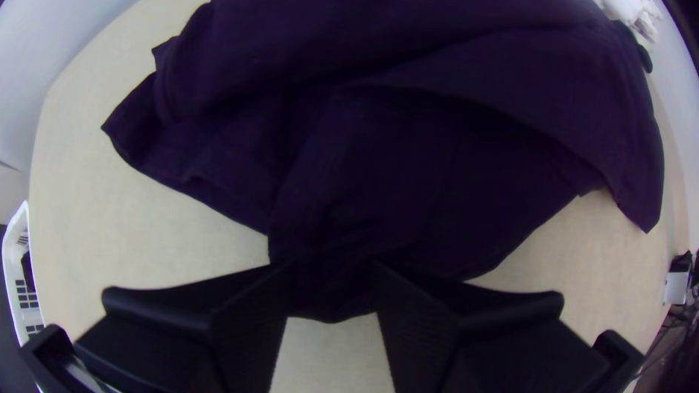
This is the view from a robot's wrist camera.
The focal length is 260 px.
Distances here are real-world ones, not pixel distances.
> How far is point (357, 387) away from point (481, 240)?
Approx. 4.5 inches
> How far away does point (147, 33) sit from the point where this was shot?
Approx. 6.8 inches
> Tell me the distance from the camera to point (353, 315).
Approx. 4.7 inches
> I want to know how far point (234, 85) is from the camera.
Approx. 4.1 inches
> depth from camera for point (481, 240)
Approx. 4.9 inches
